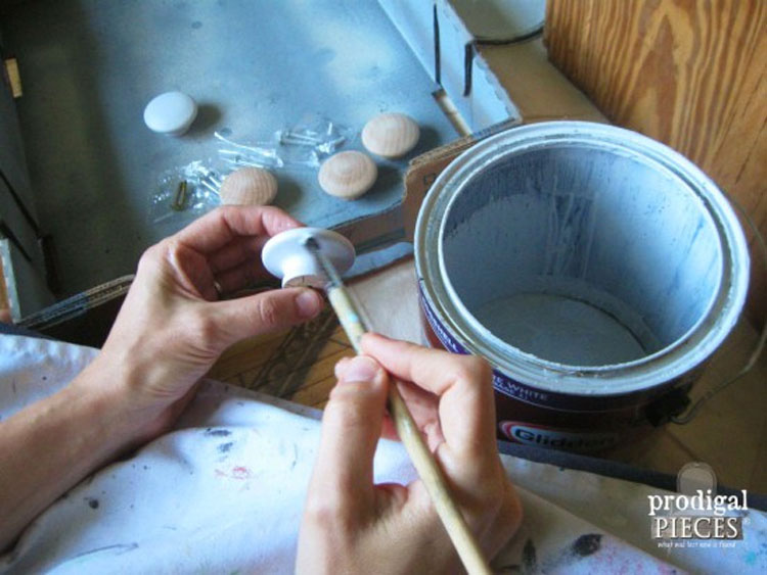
Query: What's the distance to the clear plastic bag near [314, 137] from the camera position, in cm? Reply in plain English.
Result: The camera is 68.6 cm from the clear plastic bag near [314, 137].
